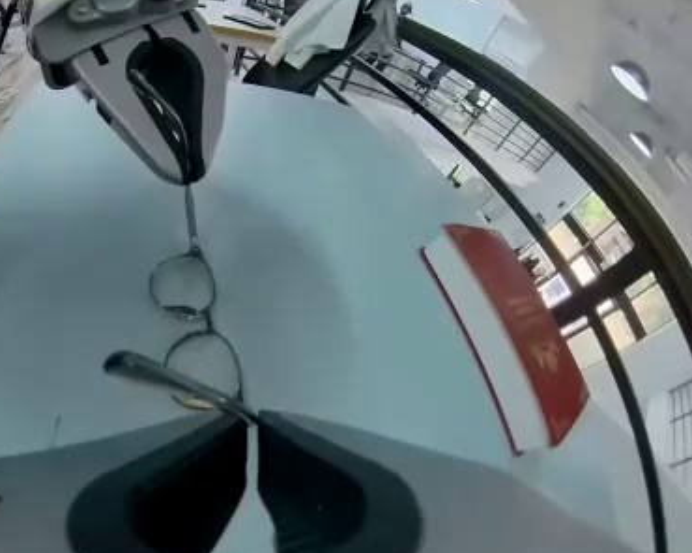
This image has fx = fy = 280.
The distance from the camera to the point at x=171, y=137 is 0.14 meters.
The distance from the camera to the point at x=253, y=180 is 0.32 meters.
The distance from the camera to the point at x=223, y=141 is 0.34 meters.
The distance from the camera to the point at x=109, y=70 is 0.10 meters.
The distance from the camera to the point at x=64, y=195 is 0.18 meters.
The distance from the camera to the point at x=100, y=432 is 0.12 meters.
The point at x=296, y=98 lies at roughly 0.56 meters from the camera.
